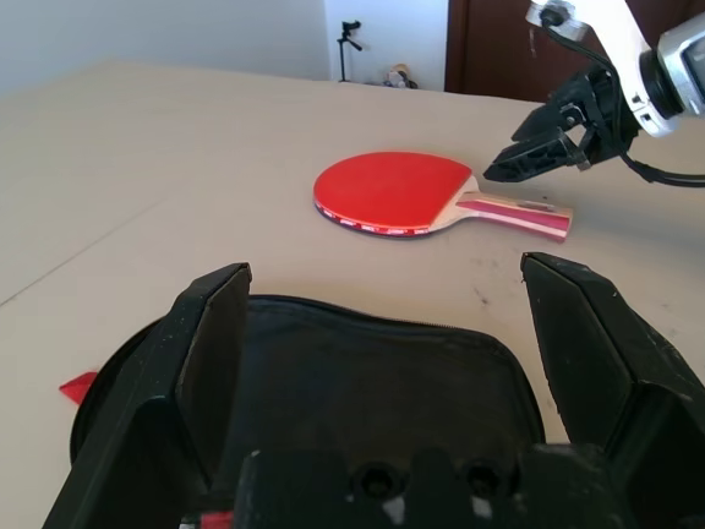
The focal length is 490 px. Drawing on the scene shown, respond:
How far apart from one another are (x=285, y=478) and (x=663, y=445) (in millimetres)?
61

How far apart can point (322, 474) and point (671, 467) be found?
0.185ft

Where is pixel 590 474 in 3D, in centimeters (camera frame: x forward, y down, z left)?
(6.1, 2.7, -3.0)

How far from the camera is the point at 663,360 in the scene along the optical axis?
0.081 metres

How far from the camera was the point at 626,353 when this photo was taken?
0.083 metres

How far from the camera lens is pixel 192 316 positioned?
9.5 cm

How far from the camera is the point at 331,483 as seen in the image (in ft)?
0.205

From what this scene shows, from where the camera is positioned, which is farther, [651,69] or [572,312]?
[651,69]

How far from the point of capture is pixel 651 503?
79 millimetres

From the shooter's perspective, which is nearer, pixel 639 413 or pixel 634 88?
pixel 639 413

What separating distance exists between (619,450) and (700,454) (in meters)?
0.013

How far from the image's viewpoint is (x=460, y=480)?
61mm

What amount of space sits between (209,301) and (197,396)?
2.0 cm

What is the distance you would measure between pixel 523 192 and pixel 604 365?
1.480 ft

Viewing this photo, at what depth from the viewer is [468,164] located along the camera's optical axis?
21.99 inches

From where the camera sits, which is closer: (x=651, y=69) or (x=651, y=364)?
(x=651, y=364)

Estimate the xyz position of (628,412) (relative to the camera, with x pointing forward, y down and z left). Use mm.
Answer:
(80, 25, -46)

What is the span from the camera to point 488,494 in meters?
0.061

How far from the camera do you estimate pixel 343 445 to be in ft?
0.887

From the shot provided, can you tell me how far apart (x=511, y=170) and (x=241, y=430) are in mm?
317

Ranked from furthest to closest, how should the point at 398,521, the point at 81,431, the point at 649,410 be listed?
1. the point at 81,431
2. the point at 649,410
3. the point at 398,521

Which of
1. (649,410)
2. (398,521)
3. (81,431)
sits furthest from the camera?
(81,431)

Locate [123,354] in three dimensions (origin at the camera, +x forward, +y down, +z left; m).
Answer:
(0.329, 0.061, 0.157)
